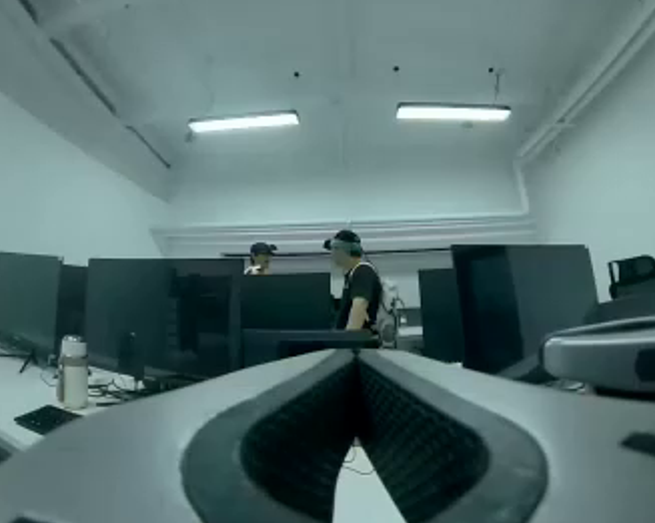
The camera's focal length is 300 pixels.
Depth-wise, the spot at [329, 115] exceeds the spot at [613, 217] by 1.42 m.
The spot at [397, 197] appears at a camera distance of 3.79 m.
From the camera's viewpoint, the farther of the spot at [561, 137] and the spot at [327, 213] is the spot at [327, 213].
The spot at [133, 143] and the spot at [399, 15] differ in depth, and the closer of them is the spot at [399, 15].
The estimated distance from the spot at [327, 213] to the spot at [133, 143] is 3.02 m.
